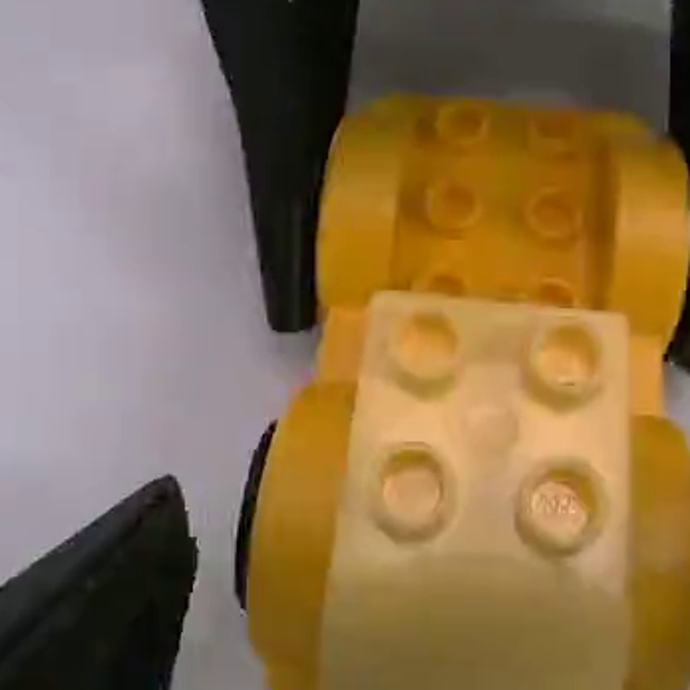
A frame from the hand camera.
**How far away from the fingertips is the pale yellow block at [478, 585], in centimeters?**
1.3 centimetres

